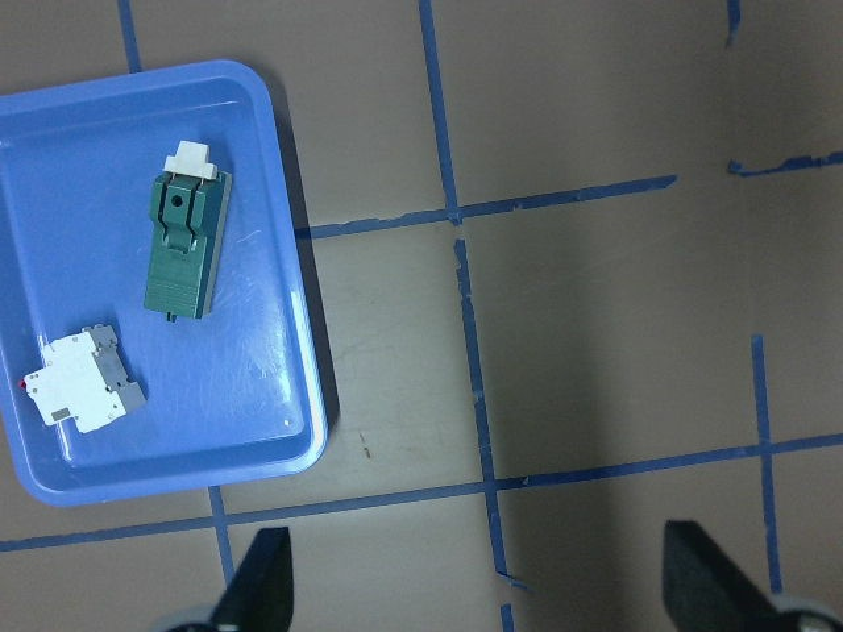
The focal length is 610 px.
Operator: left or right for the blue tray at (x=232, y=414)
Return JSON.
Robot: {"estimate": "left"}
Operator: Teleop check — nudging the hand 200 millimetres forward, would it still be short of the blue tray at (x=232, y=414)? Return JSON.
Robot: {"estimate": true}
